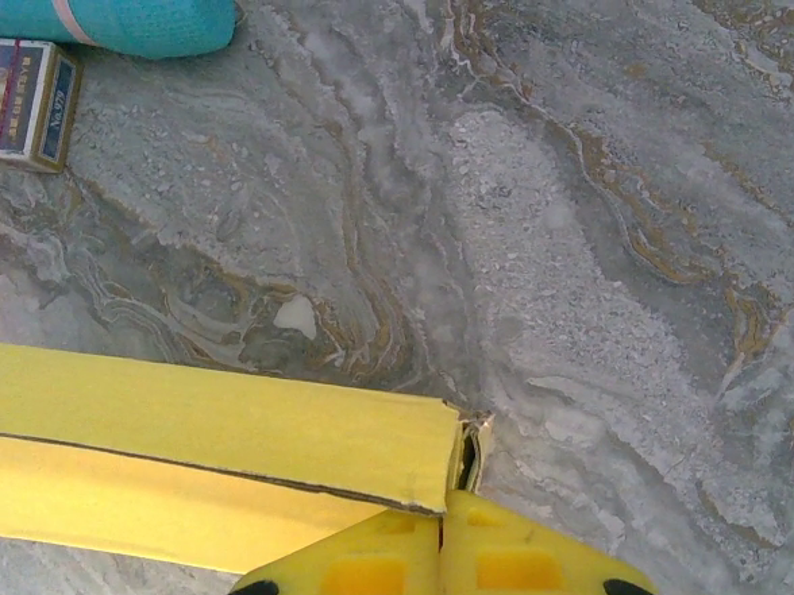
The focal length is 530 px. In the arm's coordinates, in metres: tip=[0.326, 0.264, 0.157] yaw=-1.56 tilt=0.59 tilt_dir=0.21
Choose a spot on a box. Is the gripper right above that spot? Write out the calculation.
Box: pixel (41, 77)
Where the gripper would land: (482, 448)
Error right in the picture ≈ -0.204 m
Error up in the picture ≈ 0.179 m
Picture right, in the arm's axes = (cos(yaw), sin(yaw)) = (cos(-1.56), sin(-1.56)) = (0.011, -1.000)
Picture up, in the arm's axes = (-sin(yaw), cos(yaw)) = (1.000, 0.011)
Move = error right × picture right + error up × picture up = -0.204 × (0.011, -1.000) + 0.179 × (1.000, 0.011) = (0.177, 0.206) m
New position = tip + move = (0.326, 0.264) + (0.177, 0.206) = (0.503, 0.470) m
Length of the move = √(0.177² + 0.206²) = 0.272 m
Lined up (within 0.02 m)? 0.272 ≥ 0.02, so no
